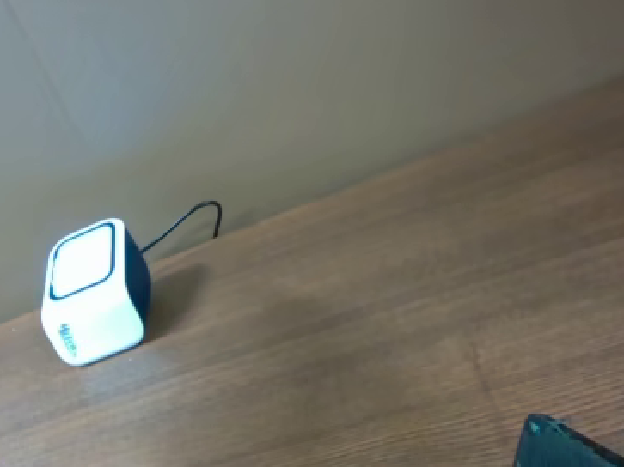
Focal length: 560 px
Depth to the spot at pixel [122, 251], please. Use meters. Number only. 0.512
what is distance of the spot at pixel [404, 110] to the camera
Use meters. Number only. 0.623
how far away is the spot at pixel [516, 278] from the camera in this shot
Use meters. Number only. 0.394
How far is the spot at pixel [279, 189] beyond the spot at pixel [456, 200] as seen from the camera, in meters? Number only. 0.134
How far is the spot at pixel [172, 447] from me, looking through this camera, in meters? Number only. 0.369
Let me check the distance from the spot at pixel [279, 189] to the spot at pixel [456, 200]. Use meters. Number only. 0.214
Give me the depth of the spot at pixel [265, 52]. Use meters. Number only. 0.579
